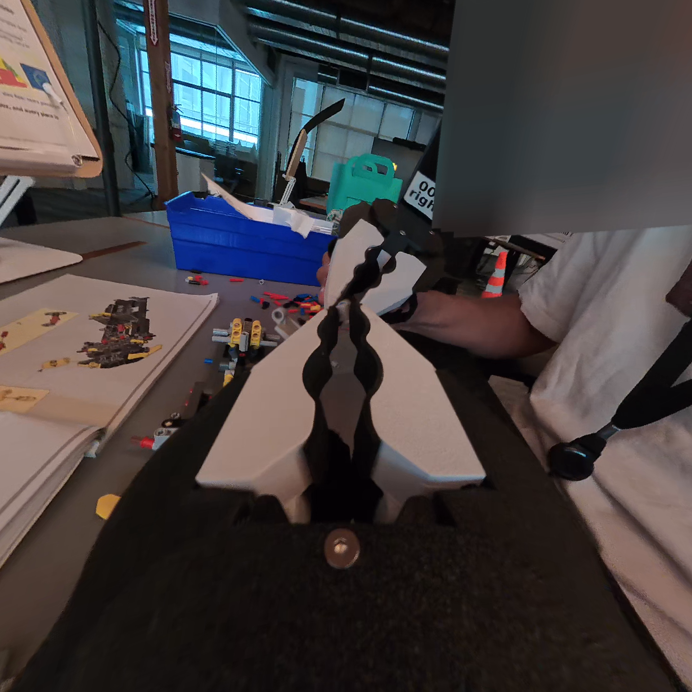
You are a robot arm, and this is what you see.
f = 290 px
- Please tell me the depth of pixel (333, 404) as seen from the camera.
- 0.281 metres
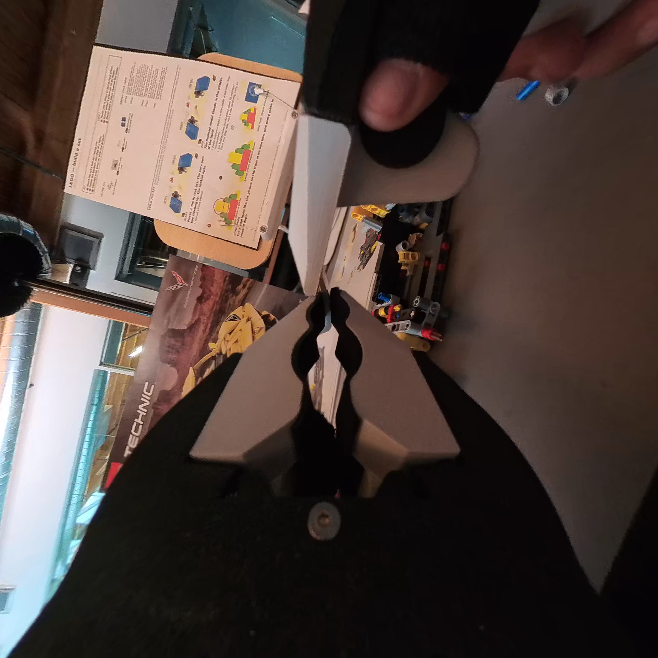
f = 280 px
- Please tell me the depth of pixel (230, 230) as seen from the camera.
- 0.501 metres
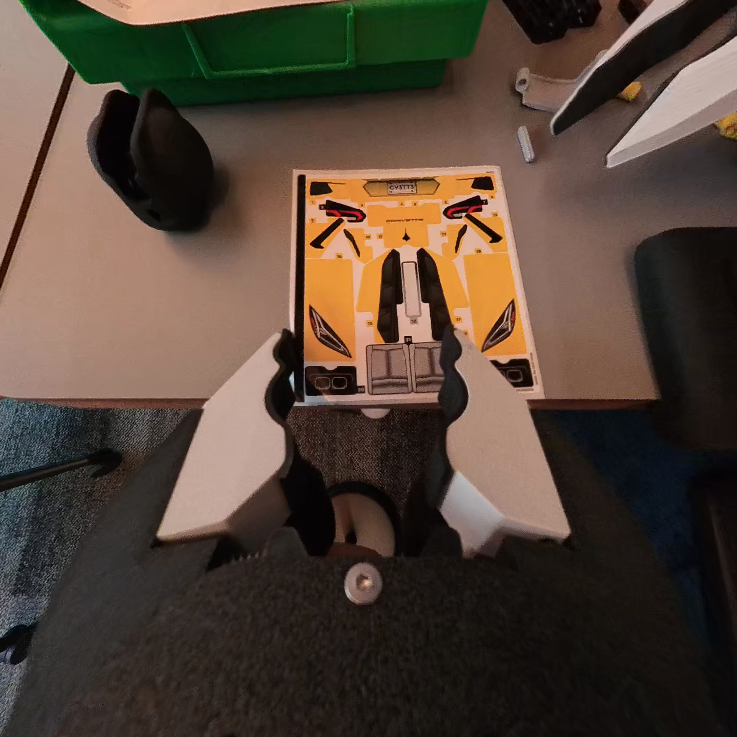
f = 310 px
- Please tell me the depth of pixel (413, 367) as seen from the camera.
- 0.148 metres
